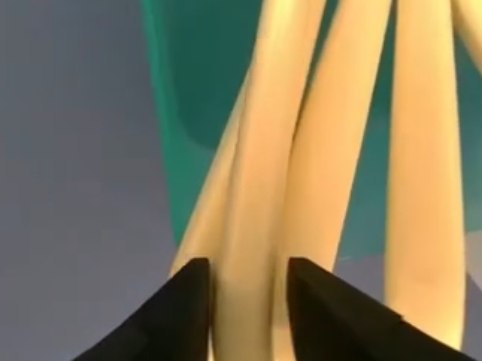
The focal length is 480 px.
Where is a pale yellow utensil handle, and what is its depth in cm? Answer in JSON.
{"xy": [424, 190], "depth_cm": 12.1}
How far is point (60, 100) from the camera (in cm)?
16.6
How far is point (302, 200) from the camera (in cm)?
12.5
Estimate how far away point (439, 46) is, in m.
0.122
